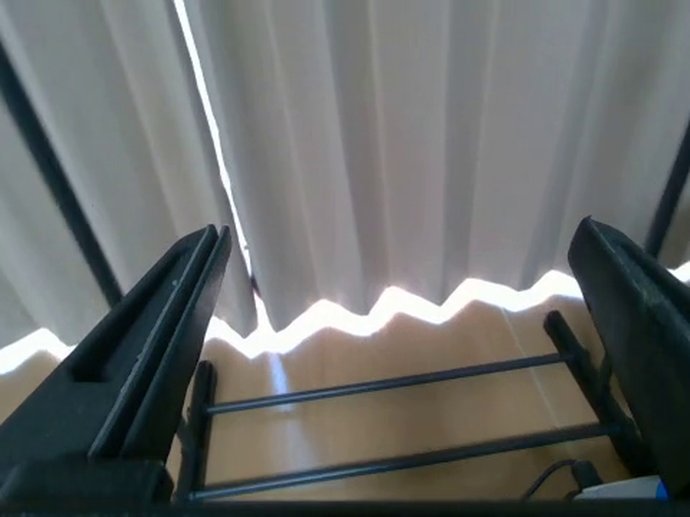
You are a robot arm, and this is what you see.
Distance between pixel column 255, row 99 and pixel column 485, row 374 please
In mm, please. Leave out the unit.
662
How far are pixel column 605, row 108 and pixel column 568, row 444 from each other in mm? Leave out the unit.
586
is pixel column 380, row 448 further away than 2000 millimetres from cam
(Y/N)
N
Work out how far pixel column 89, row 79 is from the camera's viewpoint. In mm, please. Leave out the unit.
712
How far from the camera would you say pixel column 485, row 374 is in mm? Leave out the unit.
909
